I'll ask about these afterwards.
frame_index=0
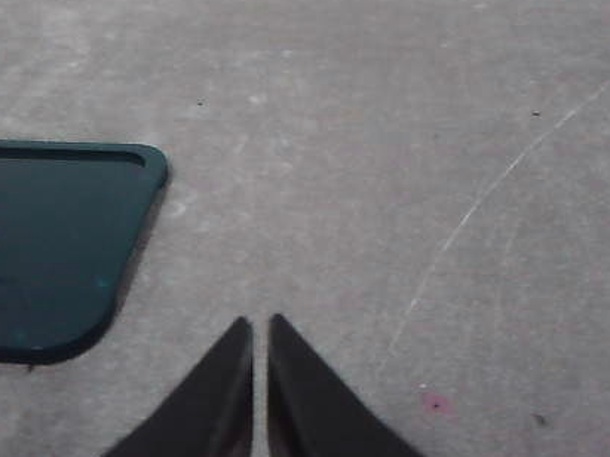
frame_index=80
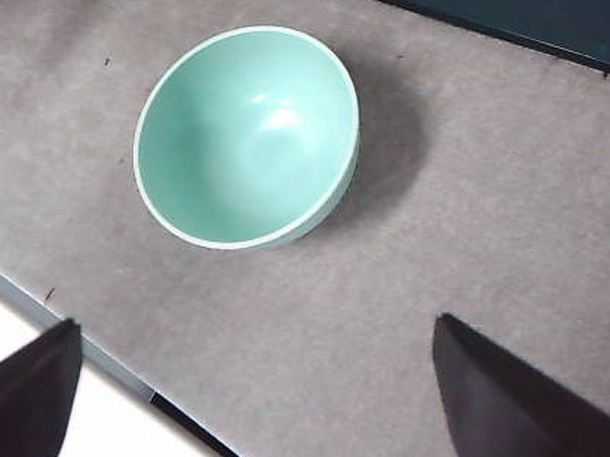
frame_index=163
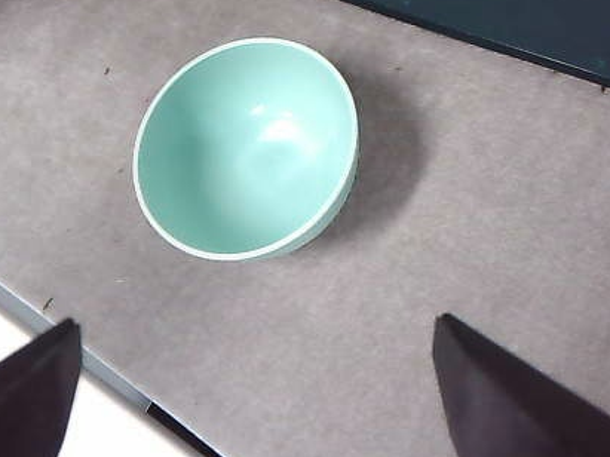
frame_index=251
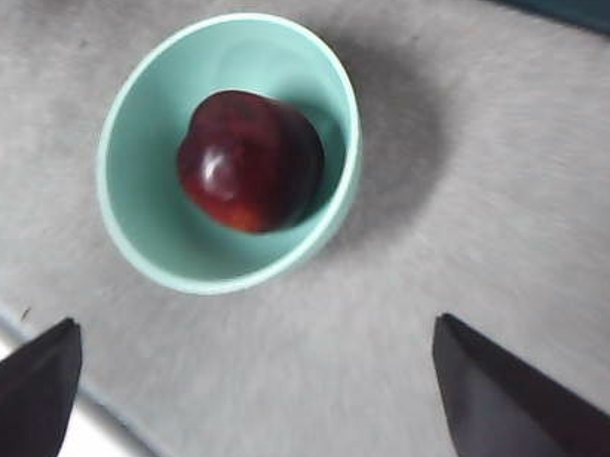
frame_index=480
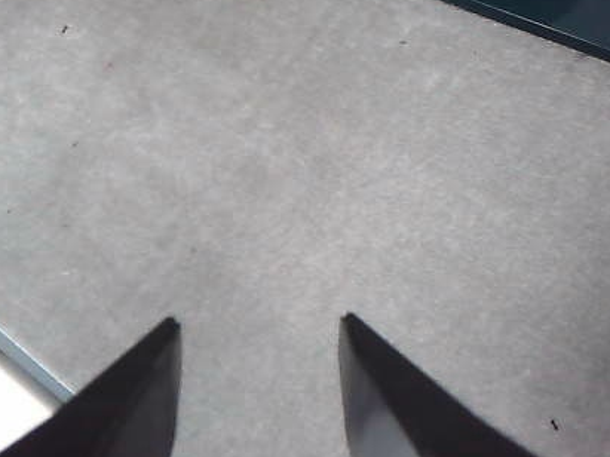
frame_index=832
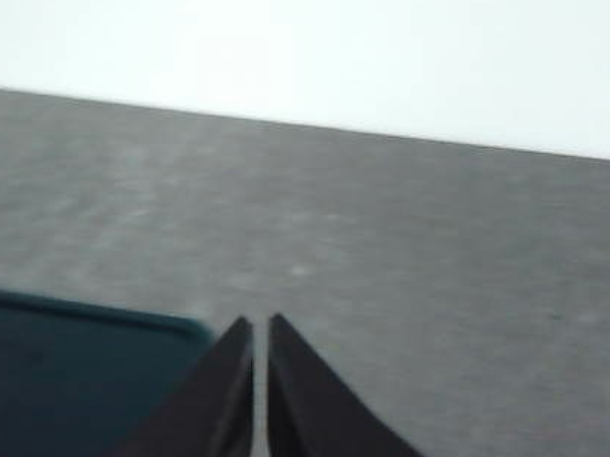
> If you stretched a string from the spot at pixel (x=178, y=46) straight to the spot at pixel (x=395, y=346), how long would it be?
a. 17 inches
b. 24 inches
a
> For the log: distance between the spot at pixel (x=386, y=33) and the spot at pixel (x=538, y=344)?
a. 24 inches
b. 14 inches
b
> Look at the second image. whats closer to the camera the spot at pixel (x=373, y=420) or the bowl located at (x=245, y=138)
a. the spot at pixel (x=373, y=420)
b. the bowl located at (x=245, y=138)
a
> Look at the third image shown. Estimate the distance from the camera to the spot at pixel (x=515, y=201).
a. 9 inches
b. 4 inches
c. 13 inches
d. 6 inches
c
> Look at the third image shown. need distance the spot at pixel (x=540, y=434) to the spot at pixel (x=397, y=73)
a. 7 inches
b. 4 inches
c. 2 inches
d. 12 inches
d
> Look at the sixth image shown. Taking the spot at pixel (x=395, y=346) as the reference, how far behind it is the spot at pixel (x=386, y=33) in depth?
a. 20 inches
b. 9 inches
b
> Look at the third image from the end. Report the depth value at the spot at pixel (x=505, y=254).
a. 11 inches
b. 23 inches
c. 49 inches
a
